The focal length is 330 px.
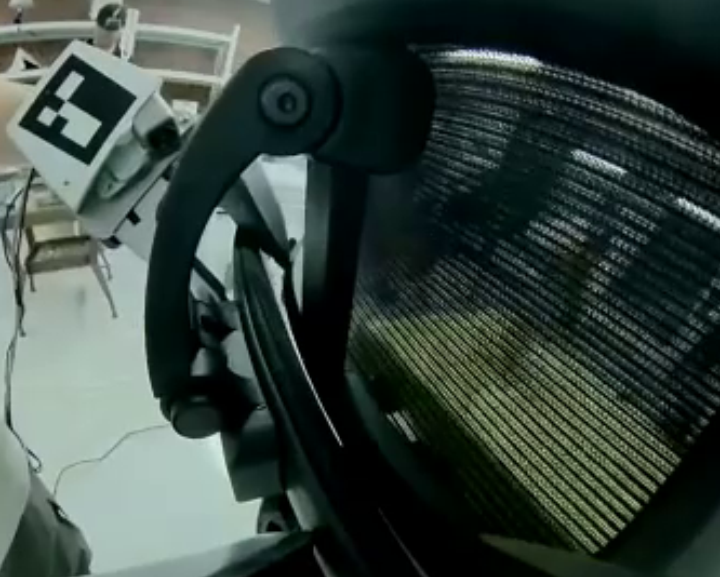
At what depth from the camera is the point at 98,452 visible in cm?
97.7

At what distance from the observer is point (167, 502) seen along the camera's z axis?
2.949 feet

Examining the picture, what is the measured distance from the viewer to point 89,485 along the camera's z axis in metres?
0.86

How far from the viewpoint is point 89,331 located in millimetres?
1532

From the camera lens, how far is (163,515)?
852 millimetres

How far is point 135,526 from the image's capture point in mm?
789

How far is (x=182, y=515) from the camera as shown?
2.870 feet

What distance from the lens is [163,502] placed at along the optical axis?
2.928ft
